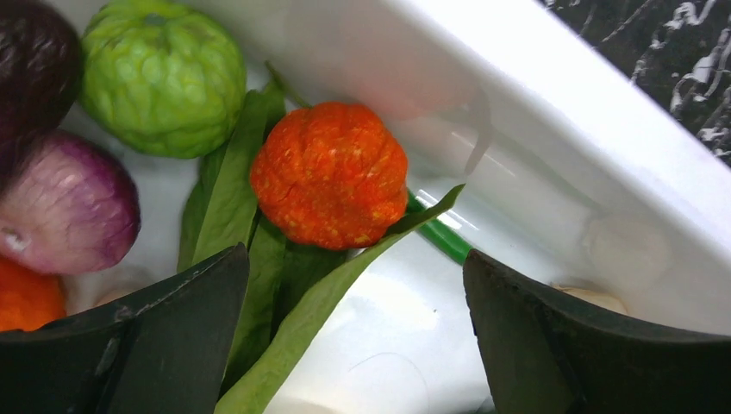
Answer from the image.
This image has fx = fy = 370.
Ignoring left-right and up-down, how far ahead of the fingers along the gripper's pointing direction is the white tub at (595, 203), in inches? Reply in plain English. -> The approach-axis offset between the TCP and the white tub at (595, 203) is 0.4 in.
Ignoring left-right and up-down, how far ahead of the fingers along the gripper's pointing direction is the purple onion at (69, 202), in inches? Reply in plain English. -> The approach-axis offset between the TCP and the purple onion at (69, 202) is 0.8 in.
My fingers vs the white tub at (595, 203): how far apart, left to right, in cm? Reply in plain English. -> For the fingers to line up with the white tub at (595, 203), the hand should shift 9.1 cm to the right.
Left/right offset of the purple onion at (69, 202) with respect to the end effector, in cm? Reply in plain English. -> Compared with the fingertips, the purple onion at (69, 202) sits off to the side by 12.1 cm to the left.
